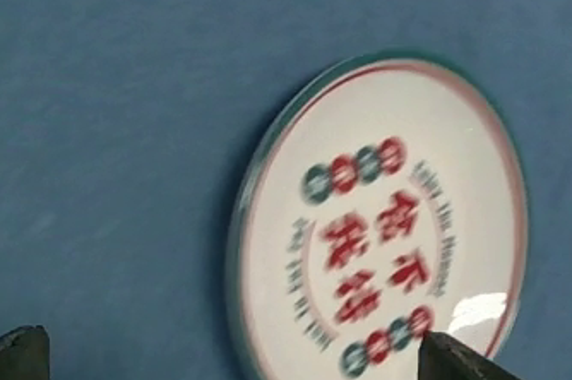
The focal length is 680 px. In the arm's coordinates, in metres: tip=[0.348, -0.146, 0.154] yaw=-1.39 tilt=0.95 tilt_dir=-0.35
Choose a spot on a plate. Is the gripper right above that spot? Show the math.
Plate: pixel (379, 228)
Going straight down, the gripper lands at: (39, 281)
Offset right in the picture ≈ 0.174 m
Offset up in the picture ≈ 0.016 m
Picture right, in the arm's axes = (cos(yaw), sin(yaw)) = (cos(-1.39), sin(-1.39)) = (0.180, -0.984)
Picture up, in the arm's axes = (-sin(yaw), cos(yaw)) = (0.984, 0.180)
Move = offset right × picture right + offset up × picture up = 0.174 × (0.180, -0.984) + 0.016 × (0.984, 0.180) = (0.047, -0.168) m
Target = tip + move = (0.348, -0.146) + (0.047, -0.168) = (0.395, -0.314) m
Distance to move = √(0.047² + (-0.168)²) = 0.174 m
Lined up (within 0.02 m)? 0.174 ≥ 0.02, so no
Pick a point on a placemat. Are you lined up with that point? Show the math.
Placemat: pixel (89, 29)
Going straight down, the gripper lands at: (39, 281)
Offset right in the picture ≈ 0.021 m
Offset up in the picture ≈ 0.097 m
Picture right, in the arm's axes = (cos(yaw), sin(yaw)) = (cos(-1.39), sin(-1.39)) = (0.180, -0.984)
Picture up, in the arm's axes = (-sin(yaw), cos(yaw)) = (0.984, 0.180)
Move = offset right × picture right + offset up × picture up = 0.021 × (0.180, -0.984) + 0.097 × (0.984, 0.180) = (0.099, -0.003) m
Target = tip + move = (0.348, -0.146) + (0.099, -0.003) = (0.447, -0.149) m
Distance to move = √(0.099² + (-0.003)²) = 0.099 m
Lined up (within 0.02 m)? 0.099 ≥ 0.02, so no
